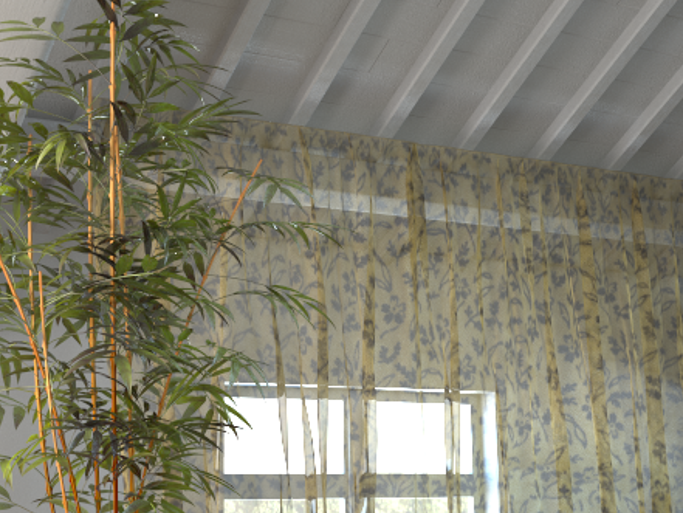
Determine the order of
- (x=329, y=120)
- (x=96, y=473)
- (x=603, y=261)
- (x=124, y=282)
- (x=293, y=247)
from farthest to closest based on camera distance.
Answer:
(x=293, y=247)
(x=603, y=261)
(x=329, y=120)
(x=96, y=473)
(x=124, y=282)

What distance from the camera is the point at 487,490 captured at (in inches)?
423

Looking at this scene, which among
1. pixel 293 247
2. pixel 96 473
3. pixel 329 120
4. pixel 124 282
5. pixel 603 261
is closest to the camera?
pixel 124 282

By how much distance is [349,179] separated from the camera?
11.1 m

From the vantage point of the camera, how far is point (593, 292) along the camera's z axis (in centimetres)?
1557

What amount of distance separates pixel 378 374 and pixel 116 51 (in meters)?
7.20

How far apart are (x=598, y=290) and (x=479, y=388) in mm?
1660

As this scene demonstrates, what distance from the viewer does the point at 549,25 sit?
5652mm

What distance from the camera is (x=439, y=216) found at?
436 inches

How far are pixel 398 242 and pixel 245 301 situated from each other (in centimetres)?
151

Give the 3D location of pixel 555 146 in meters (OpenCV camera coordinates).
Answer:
(0.99, -0.51, 6.33)

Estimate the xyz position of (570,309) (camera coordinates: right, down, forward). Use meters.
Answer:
(1.66, 0.38, 9.89)

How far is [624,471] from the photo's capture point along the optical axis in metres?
11.0

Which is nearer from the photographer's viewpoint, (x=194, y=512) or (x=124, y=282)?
(x=124, y=282)

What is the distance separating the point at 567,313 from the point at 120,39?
7531 millimetres

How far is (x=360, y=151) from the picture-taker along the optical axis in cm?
1100

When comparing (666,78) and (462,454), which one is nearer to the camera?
(666,78)

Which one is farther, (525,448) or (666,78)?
(525,448)

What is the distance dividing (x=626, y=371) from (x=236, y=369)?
316 inches

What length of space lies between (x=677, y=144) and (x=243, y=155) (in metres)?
4.89

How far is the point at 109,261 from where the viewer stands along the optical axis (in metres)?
3.79

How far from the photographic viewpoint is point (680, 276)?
11990mm

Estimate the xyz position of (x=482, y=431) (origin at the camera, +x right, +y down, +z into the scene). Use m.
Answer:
(1.10, 1.36, 10.63)
